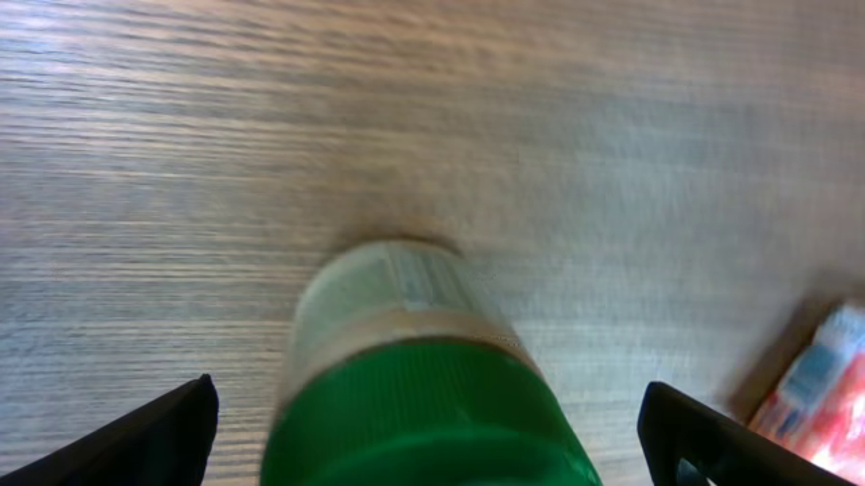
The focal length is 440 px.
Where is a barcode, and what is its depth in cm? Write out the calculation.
Pixel: (808, 382)
Edges: (795, 402), (830, 348)
Size in the image = √((830 - 795)² + (402 - 348)²) = 64 px
Actual size ≈ 2.7 cm
Depth = focal length × actual size / size in the image = 440 × 2.7 / 64 = 18.6 cm
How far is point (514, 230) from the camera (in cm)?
14.9
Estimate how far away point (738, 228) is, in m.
0.16
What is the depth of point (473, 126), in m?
0.13
